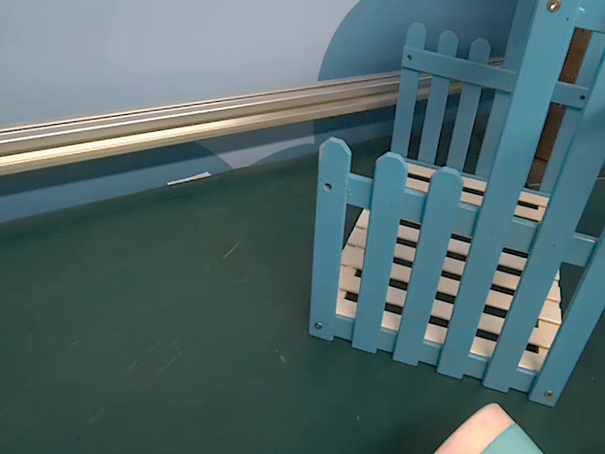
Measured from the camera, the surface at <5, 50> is 49.0 cm away.
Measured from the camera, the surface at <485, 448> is 25.4 cm away.
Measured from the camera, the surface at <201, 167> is 58.5 cm away.
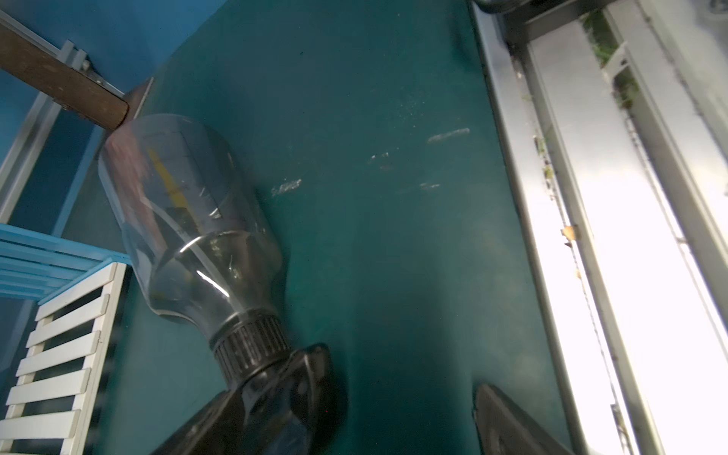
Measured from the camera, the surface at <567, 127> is 10.6 cm away.
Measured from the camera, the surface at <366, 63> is 17.3 cm away.
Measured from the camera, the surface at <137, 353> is 20.8 cm away.
